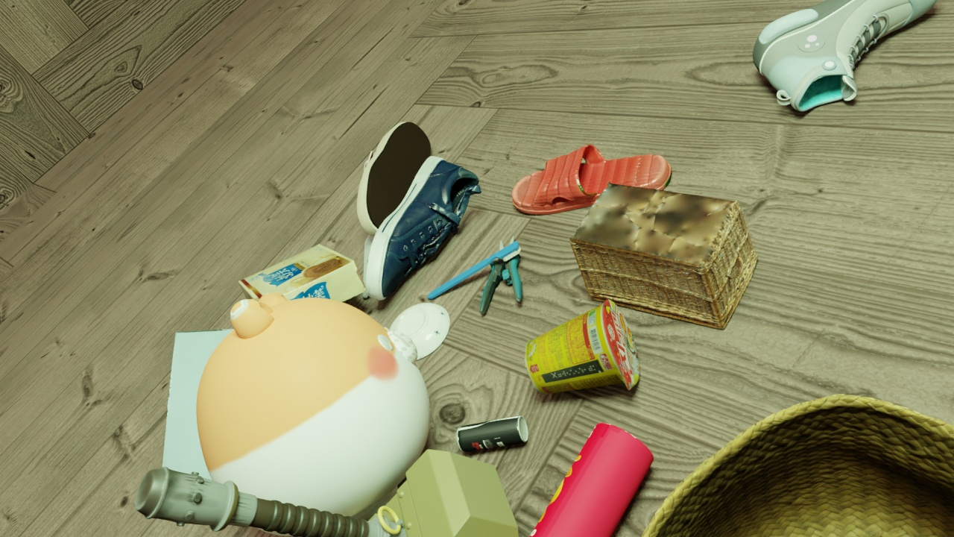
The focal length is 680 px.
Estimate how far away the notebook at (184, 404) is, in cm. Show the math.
Edges: (204, 330), (183, 472)
Real size parallel to the image plane ≈ 20.5 cm
Apparent size = √((204 - 183)² + (472 - 330)²) = 144 px
Distance from the camera = focal length · real size / apparent size = 680 · 20.5 / 144 = 96.8 cm
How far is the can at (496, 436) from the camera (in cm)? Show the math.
Edges: (457, 441), (528, 428)
Real size parallel to the image plane ≈ 8.6 cm
Apparent size = √((528 - 457)² + (441 - 428)²) = 72 px
Distance from the camera = focal length · real size / apparent size = 680 · 8.6 / 72 = 81.2 cm
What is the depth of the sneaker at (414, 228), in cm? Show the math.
Edges: (461, 167), (366, 296)
Real size parallel to the image plane ≈ 25.7 cm
Apparent size = √((461 - 366)² + (296 - 167)²) = 160 px
Distance from the camera = focal length · real size / apparent size = 680 · 25.7 / 160 = 109.2 cm
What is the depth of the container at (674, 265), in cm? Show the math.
Edges: (576, 229), (754, 271)
Real size parallel to the image plane ≈ 22.3 cm
Apparent size = √((754 - 576)² + (271 - 229)²) = 183 px
Distance from the camera = focal length · real size / apparent size = 680 · 22.3 / 183 = 82.9 cm
